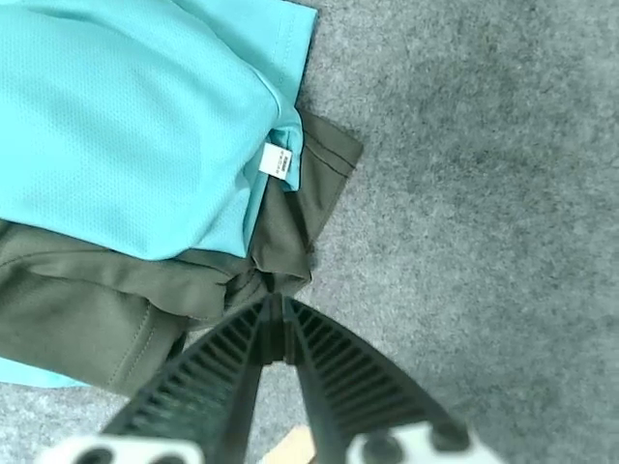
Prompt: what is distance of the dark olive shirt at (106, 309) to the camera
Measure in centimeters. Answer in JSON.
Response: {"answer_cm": 18.9}

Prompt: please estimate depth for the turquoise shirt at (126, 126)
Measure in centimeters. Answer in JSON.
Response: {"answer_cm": 17.0}

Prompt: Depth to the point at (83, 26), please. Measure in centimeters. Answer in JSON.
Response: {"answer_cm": 17.3}

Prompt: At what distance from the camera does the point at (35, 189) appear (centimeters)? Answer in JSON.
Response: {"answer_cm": 16.0}

